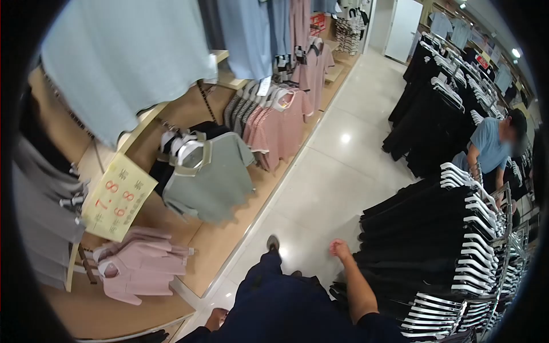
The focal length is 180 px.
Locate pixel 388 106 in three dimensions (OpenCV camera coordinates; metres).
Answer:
(1.673, -0.938, 2.203)

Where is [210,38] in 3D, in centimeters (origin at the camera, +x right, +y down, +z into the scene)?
(-31.8, -59.6, 59.6)

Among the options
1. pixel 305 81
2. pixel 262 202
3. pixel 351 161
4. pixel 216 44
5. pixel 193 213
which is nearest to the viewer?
pixel 216 44

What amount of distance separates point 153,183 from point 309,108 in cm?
122.9

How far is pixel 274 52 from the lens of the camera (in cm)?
65.6

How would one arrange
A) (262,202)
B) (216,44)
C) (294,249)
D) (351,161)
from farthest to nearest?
1. (351,161)
2. (262,202)
3. (294,249)
4. (216,44)

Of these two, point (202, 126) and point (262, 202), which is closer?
point (202, 126)

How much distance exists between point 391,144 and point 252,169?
1644 millimetres

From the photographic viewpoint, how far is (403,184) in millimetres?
1615

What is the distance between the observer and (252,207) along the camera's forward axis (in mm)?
1586

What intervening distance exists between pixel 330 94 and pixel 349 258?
226.3 cm

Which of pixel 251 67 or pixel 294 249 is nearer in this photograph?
pixel 251 67

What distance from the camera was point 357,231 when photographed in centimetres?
145.8

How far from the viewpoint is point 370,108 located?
7.065 feet

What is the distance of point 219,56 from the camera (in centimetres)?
51.3

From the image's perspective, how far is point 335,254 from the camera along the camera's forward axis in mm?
678

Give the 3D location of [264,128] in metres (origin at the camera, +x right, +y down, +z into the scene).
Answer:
(-0.091, -0.237, 1.039)

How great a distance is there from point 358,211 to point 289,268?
2.792 feet

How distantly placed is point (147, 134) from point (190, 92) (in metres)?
0.31

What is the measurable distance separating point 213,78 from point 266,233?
1361 mm

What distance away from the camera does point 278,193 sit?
66.09 inches

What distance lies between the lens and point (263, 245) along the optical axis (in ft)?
4.76

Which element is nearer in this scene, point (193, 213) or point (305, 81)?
point (193, 213)
